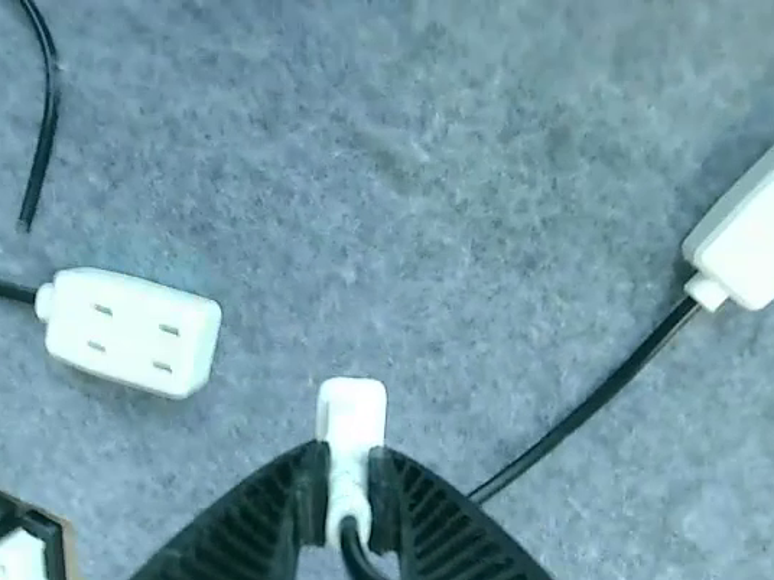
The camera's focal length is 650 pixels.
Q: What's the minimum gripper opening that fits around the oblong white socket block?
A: 34 mm
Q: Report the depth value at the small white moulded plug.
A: 140 mm
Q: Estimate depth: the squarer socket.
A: 185 mm
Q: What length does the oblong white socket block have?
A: 59 mm
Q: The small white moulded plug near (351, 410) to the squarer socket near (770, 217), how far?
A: 134 mm
